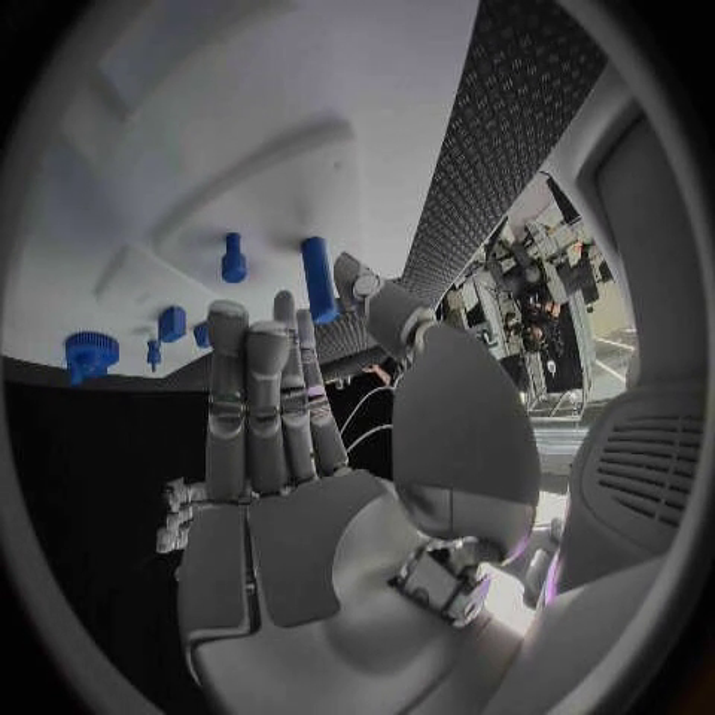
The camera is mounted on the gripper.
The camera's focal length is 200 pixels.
(1) How far from the camera would you say the point at x=507, y=255 is?
a) 722.6cm
b) 171.9cm
c) 352.4cm
Solution: b
(2) Pick the farther one: the point at x=481, y=178 or the point at x=331, y=137.
a) the point at x=481, y=178
b) the point at x=331, y=137
Solution: a
(3) Determine whether the point at x=498, y=216 is positioned farther from the camera than the point at x=401, y=175.
a) No
b) Yes
Solution: b
(4) Which is farther away in this picture, the point at x=245, y=169 or the point at x=259, y=277?
a) the point at x=259, y=277
b) the point at x=245, y=169
Solution: a
(5) What's the length of the vector from the point at x=259, y=277 to the point at x=401, y=175?
a) 5.4cm
b) 11.1cm
Solution: b
